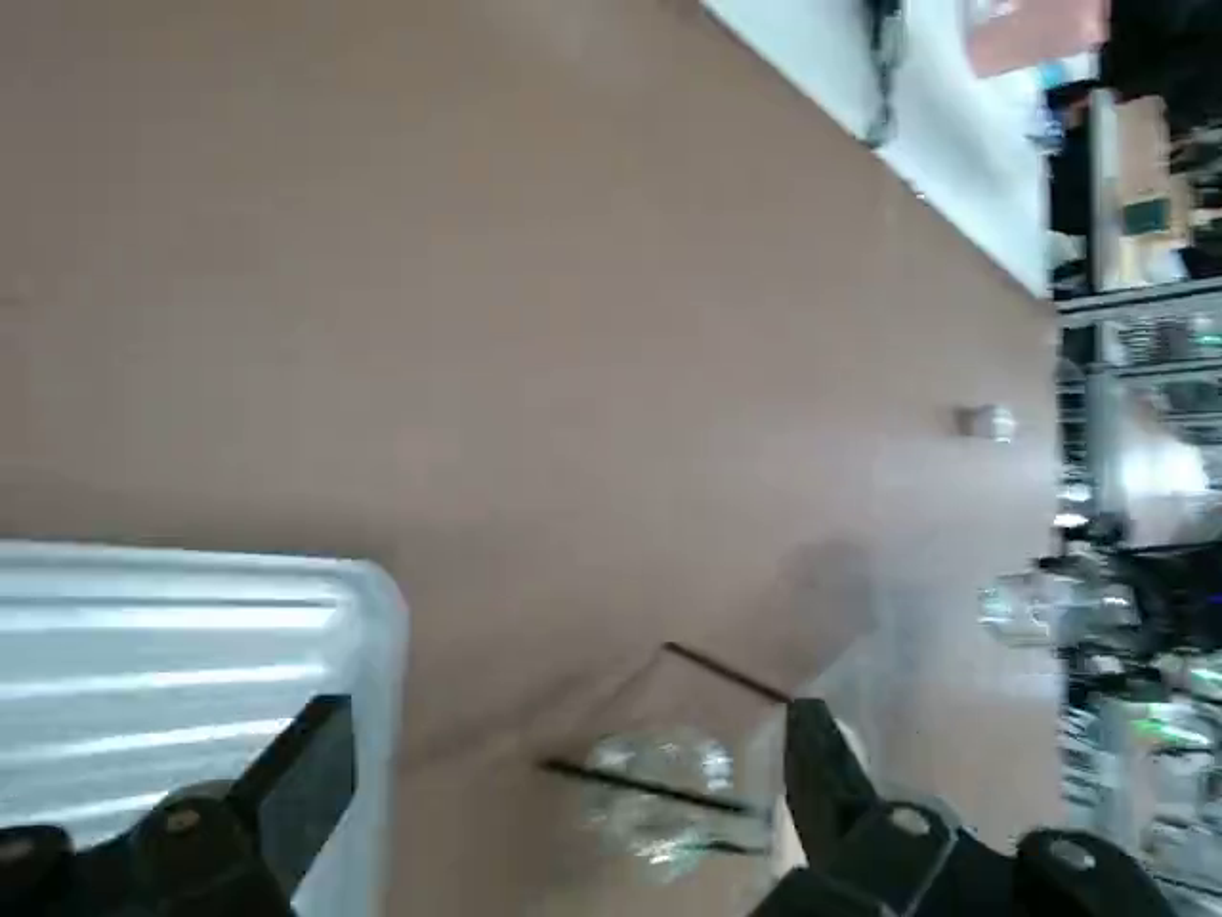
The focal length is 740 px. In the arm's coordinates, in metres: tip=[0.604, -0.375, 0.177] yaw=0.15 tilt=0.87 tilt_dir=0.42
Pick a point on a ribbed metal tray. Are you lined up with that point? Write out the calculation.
Ribbed metal tray: pixel (155, 667)
Where the gripper would land if lowered straight down: (238, 631)
Error right in the picture ≈ -0.028 m
Error up in the picture ≈ -0.010 m
Picture right, in the arm's axes = (cos(yaw), sin(yaw)) = (cos(0.15), sin(0.15)) = (0.989, 0.149)
Picture up, in the arm's axes = (-sin(yaw), cos(yaw)) = (-0.149, 0.989)
Move = error right × picture right + error up × picture up = -0.028 × (0.989, 0.149) + (-0.010) × (-0.149, 0.989) = (-0.026, -0.014) m
New position = tip + move = (0.604, -0.375) + (-0.026, -0.014) = (0.578, -0.389) m
Length of the move = √((-0.026)² + (-0.014)²) = 0.030 m
Lined up (within 0.02 m)? 0.030 ≥ 0.02, so no
